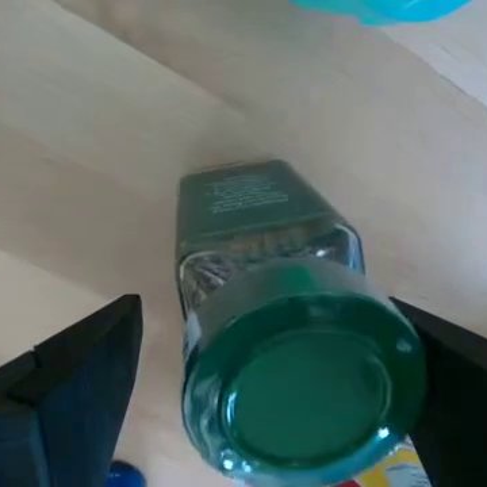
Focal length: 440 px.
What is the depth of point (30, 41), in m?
0.148
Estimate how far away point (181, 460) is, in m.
0.222
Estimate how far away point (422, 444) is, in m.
0.086
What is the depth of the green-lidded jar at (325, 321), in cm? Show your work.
Actual size ≈ 3.9 cm
Endpoints: (186, 328), (408, 318)
Apparent size = √((408 - 186)² + (328 - 318)²) = 222 px
Depth = focal length · actual size / apparent size = 440 · 3.9 / 222 = 7.7 cm
